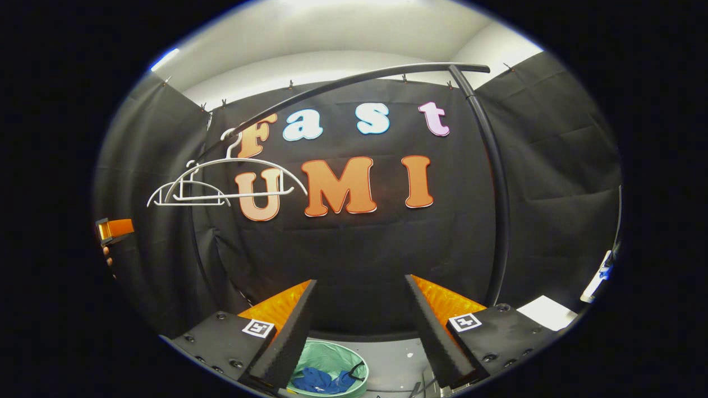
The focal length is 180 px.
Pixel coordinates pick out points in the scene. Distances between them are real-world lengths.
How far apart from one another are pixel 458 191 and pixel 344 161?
67.3 cm

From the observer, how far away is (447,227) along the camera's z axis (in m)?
0.883

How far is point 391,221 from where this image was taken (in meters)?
0.884

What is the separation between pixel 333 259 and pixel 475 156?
112.8 cm

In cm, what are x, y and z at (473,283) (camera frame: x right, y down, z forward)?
(76.2, 60.8, 83.2)

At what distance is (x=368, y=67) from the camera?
3.826 feet

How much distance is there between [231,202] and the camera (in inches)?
33.77

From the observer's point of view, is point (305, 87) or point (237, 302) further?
point (305, 87)

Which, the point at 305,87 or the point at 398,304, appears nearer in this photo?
the point at 398,304

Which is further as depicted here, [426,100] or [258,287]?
[426,100]

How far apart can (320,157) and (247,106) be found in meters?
0.692

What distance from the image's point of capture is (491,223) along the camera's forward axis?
2.900 feet

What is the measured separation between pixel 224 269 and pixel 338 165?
0.975 metres

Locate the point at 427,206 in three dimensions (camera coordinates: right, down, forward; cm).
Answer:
(39.2, 4.1, 89.7)

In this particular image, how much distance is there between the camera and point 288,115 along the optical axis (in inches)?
37.47

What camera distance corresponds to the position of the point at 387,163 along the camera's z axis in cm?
91.9

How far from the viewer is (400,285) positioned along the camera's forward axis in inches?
33.73
